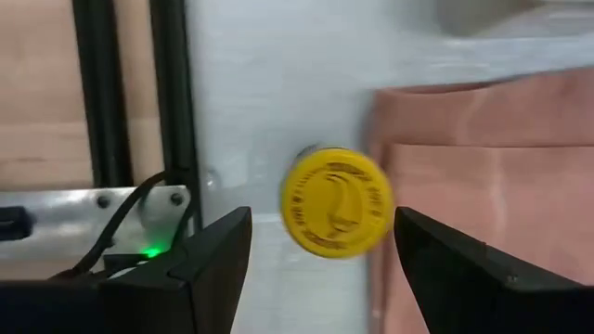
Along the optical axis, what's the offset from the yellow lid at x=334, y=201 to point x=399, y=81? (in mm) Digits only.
91
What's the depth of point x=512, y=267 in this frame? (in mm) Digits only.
63
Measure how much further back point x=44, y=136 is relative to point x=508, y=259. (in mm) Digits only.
147
